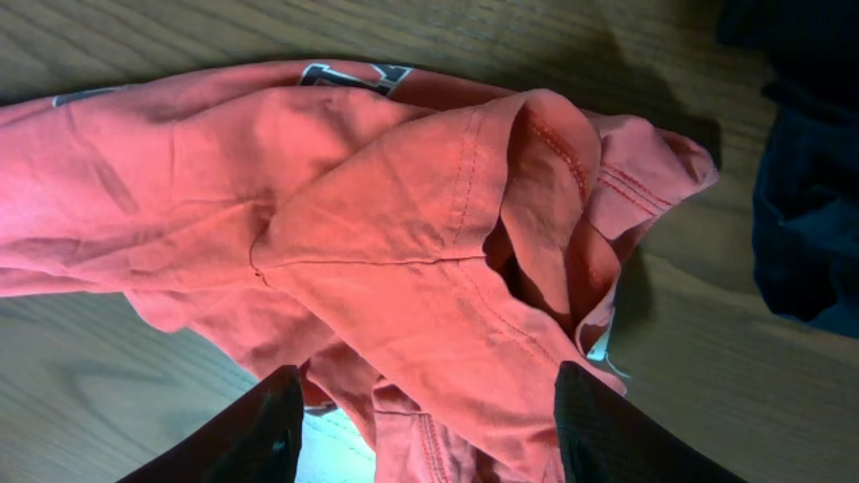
If the gripper were to line up with the black garment at (803,31), would it shift left or right? Return JSON. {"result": "right"}
To aim at the black garment at (803,31), must I shift up or down in what my camera sees? Return JSON. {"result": "up"}
In this wrist-cam shot, is the orange cloth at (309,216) on the left or the right side of the fingers? Return JSON. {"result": "left"}
how far ahead along the gripper direction is the orange cloth
Answer in cm. Return JSON. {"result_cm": 12.2}
